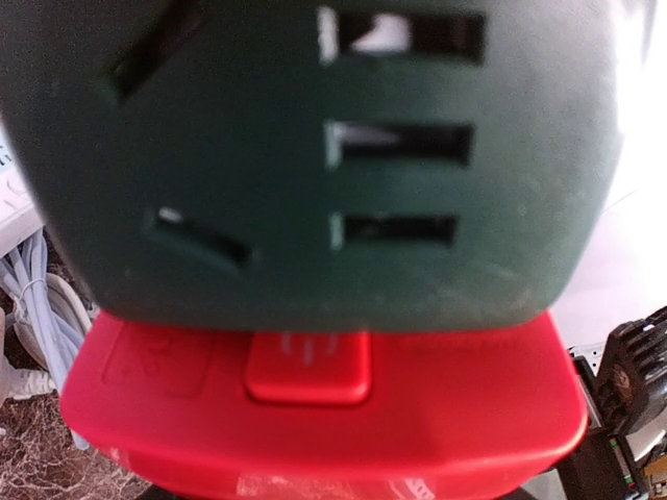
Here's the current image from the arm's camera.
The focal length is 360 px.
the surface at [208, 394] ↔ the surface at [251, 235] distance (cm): 2.9
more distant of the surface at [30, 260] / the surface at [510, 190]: surface at [30, 260]
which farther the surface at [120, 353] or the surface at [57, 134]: surface at [120, 353]
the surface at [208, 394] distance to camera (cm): 5.5
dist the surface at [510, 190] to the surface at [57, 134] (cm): 6.5
